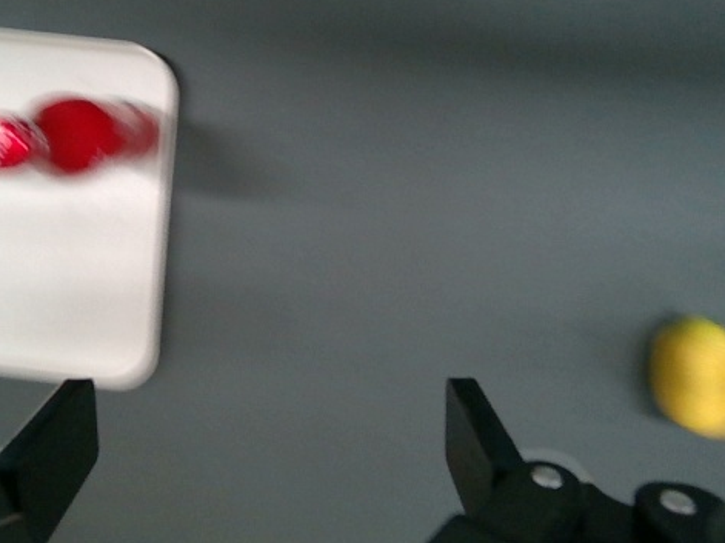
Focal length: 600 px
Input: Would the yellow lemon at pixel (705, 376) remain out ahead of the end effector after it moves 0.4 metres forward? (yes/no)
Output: No
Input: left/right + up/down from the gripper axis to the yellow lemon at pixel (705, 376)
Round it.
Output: 0.30 metres right / 0.12 metres down
